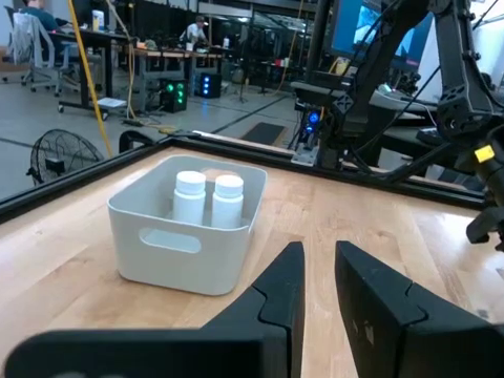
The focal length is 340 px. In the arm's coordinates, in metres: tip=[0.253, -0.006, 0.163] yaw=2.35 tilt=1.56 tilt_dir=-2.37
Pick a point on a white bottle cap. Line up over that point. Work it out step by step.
White bottle cap: at (227, 183)
Going straight down, the gripper lands: below the image
Error right in the image ≈ -0.068 m
Error up in the image ≈ 0.316 m
Image right, in the arm's axes = (cos(yaw), sin(yaw)) = (cos(2.35), sin(2.35)) = (-0.703, 0.711)
Image up, in the arm's axes = (-sin(yaw), cos(yaw)) = (-0.711, -0.703)
Move = error right × image right + error up × image up = -0.068 × (-0.703, 0.711) + 0.316 × (-0.711, -0.703) = (-0.177, -0.270) m
Target = tip + move = (0.253, -0.006) + (-0.177, -0.270) = (0.076, -0.276) m
Length of the move = √((-0.177)² + (-0.270)²) = 0.323 m
Already lined up (within 0.02 m)? 0.323 ≥ 0.02, so no
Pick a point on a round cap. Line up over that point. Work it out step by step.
Round cap: at (190, 179)
Going straight down, the gripper lands: below the image
Error right in the image ≈ -0.114 m
Error up in the image ≈ 0.311 m
Image right, in the arm's axes = (cos(yaw), sin(yaw)) = (cos(2.35), sin(2.35)) = (-0.703, 0.711)
Image up, in the arm's axes = (-sin(yaw), cos(yaw)) = (-0.711, -0.703)
Move = error right × image right + error up × image up = -0.114 × (-0.703, 0.711) + 0.311 × (-0.711, -0.703) = (-0.141, -0.300) m
Target = tip + move = (0.253, -0.006) + (-0.141, -0.300) = (0.112, -0.306) m
Length of the move = √((-0.141)² + (-0.300)²) = 0.331 m
Already lined up (within 0.02 m)? 0.331 ≥ 0.02, so no
